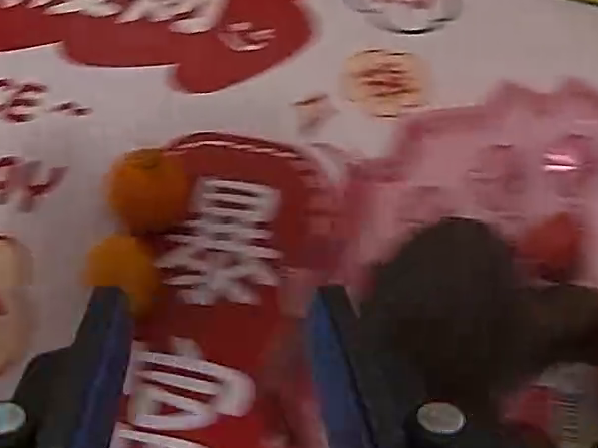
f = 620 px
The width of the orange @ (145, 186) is 0.038 m.
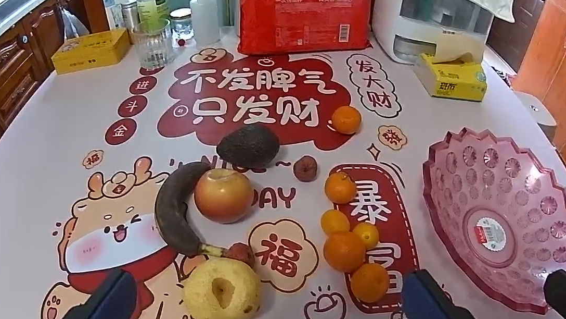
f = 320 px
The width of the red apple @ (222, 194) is 0.064 m.
